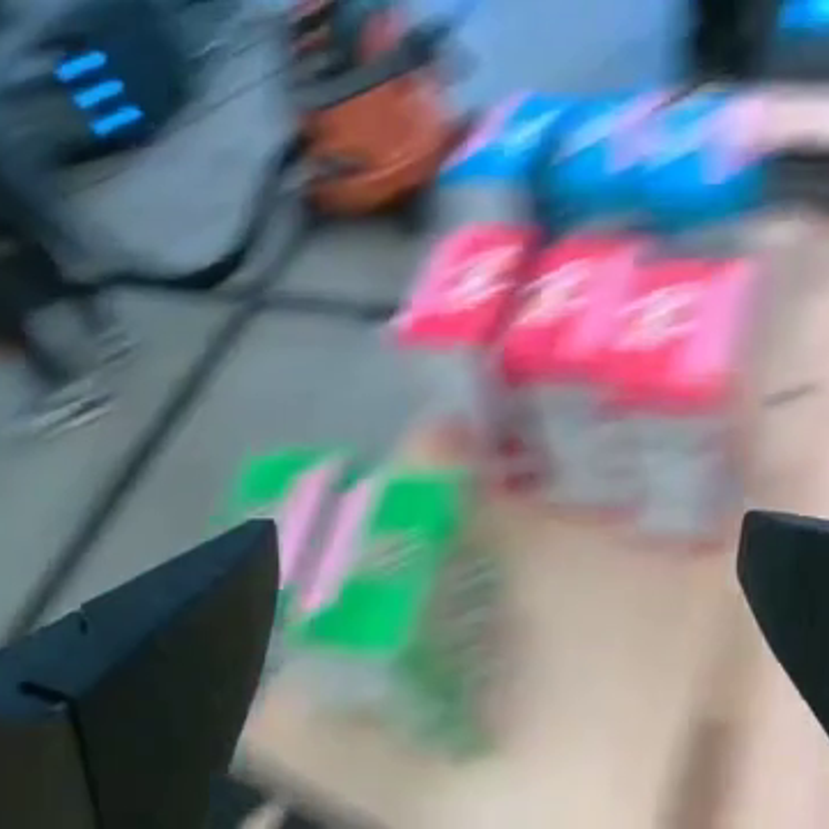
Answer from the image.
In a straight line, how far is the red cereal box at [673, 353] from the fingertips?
7.6in

